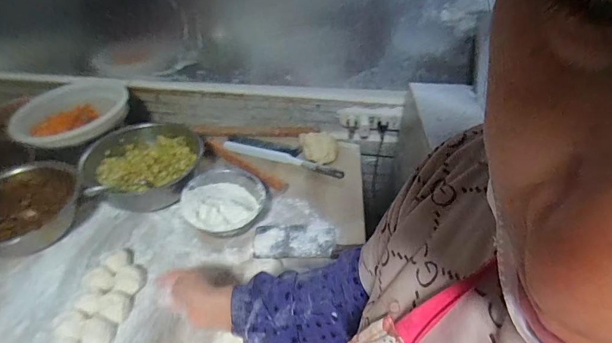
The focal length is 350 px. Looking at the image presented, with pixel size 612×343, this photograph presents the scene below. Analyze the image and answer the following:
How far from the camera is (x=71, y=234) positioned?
752 millimetres

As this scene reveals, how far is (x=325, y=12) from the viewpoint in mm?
970

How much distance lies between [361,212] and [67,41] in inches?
39.16

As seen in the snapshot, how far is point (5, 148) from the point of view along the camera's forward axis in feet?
3.079

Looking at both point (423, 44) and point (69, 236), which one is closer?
point (69, 236)

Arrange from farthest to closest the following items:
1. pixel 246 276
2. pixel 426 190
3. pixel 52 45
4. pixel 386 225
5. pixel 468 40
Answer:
pixel 52 45 > pixel 468 40 > pixel 246 276 > pixel 386 225 > pixel 426 190

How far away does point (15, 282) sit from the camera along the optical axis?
0.666 metres

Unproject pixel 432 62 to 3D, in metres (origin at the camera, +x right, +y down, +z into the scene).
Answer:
(0.335, -0.294, 0.957)

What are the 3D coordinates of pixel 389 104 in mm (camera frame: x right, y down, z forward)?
(239, -193, 1026)

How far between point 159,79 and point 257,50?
12.16 inches

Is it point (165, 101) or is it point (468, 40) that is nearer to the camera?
point (468, 40)

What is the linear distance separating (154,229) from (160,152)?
22.3 centimetres

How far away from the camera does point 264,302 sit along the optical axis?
18.68 inches

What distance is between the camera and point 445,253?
0.265m

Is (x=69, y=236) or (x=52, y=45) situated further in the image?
(x=52, y=45)

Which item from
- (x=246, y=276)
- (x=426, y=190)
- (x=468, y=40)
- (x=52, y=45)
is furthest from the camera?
(x=52, y=45)

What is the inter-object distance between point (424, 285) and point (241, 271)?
50.4 cm

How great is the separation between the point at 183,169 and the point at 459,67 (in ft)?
2.559

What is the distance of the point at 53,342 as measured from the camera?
56.8 centimetres

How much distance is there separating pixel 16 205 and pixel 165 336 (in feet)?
1.541

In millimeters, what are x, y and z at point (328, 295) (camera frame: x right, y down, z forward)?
(28, 157, 458)

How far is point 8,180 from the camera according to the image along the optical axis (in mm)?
765

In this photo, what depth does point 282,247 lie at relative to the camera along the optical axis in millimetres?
758
